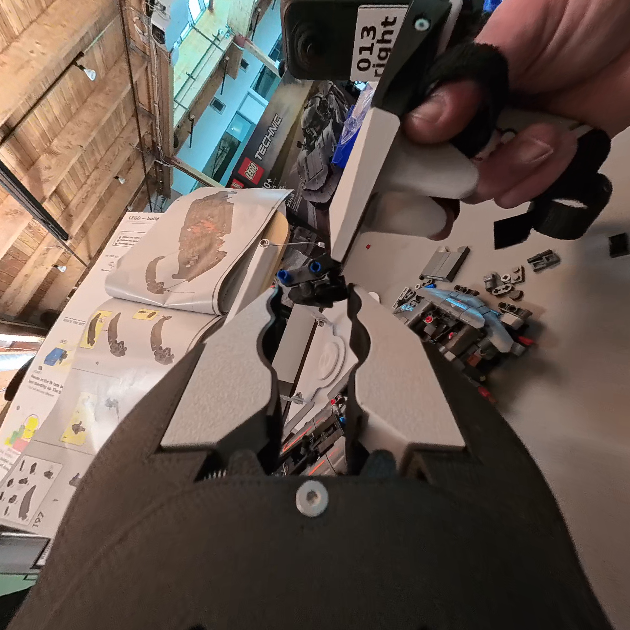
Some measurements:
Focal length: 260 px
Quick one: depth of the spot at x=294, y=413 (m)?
0.452 m.
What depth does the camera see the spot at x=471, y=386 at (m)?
0.076 m.
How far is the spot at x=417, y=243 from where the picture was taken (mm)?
363 mm.
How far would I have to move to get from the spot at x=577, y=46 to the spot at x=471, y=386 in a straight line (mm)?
155 mm.
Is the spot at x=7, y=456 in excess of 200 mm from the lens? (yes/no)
Yes.
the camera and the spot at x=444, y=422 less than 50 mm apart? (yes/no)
No.
